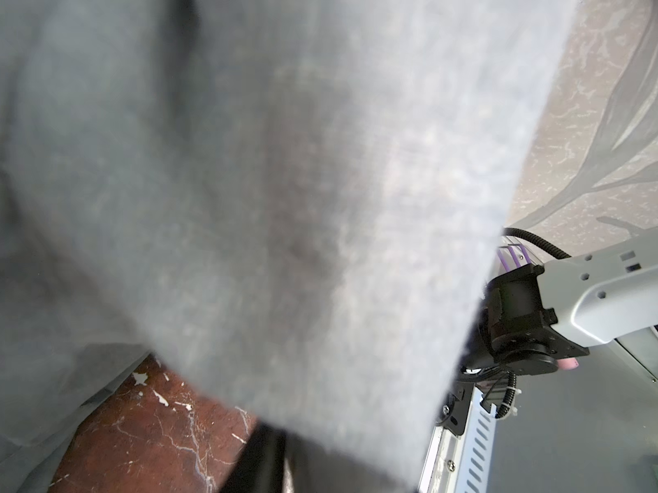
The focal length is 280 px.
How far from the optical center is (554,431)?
0.41 meters

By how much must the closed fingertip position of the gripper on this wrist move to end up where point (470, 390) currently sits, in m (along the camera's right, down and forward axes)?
(0.187, 0.125, 0.272)

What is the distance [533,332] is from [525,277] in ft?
0.17

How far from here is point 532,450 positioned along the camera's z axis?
37.8 cm

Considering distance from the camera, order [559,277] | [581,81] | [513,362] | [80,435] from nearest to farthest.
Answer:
[80,435], [559,277], [513,362], [581,81]

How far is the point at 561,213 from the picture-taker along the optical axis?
1.773ft

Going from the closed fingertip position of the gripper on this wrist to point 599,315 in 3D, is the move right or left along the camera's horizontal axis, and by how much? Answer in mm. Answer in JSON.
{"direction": "right", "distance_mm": 218}

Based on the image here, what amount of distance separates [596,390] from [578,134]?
0.40 meters

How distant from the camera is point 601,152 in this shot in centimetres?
45.1

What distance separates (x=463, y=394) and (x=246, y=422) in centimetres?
26.9

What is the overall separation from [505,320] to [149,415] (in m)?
0.34

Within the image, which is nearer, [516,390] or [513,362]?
[513,362]

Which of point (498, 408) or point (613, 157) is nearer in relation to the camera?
point (498, 408)

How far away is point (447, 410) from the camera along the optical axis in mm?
338

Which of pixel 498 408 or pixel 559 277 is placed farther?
pixel 498 408

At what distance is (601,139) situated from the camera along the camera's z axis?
440 mm

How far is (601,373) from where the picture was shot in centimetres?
51.1

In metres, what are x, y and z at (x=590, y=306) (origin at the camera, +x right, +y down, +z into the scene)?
(0.207, 0.045, 0.227)

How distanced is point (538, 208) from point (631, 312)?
38.8 cm

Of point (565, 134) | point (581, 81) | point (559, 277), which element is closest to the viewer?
point (559, 277)

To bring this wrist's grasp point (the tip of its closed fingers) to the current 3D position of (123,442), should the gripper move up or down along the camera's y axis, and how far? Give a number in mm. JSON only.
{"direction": "down", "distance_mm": 93}

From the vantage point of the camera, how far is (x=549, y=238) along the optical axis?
581 millimetres

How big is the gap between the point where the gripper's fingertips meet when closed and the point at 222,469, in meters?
0.20

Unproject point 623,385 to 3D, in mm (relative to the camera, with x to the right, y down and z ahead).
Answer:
(535, 237, 523)

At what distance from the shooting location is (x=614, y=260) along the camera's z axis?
224 millimetres

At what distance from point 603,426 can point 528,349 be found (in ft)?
1.17

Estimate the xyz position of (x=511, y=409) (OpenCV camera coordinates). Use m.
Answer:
(0.250, 0.210, 0.389)
